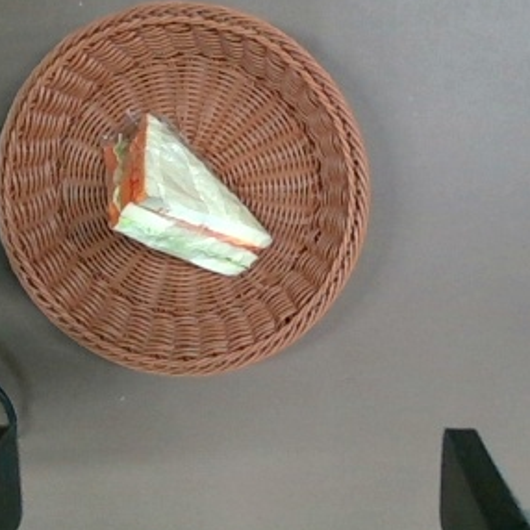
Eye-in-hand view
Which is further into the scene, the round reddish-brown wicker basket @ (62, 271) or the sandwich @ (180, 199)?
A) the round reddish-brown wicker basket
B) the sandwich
A)
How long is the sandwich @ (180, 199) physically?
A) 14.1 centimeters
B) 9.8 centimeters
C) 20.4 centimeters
A)
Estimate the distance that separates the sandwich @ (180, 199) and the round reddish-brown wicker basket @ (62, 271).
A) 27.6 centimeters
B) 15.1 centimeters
B)
